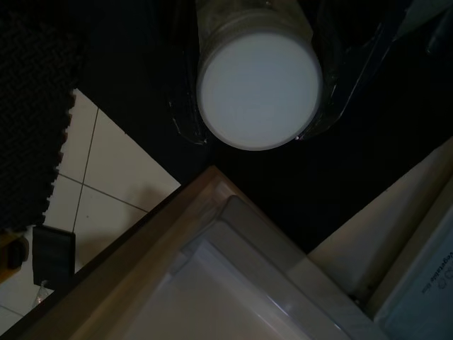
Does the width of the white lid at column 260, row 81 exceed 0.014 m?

Yep

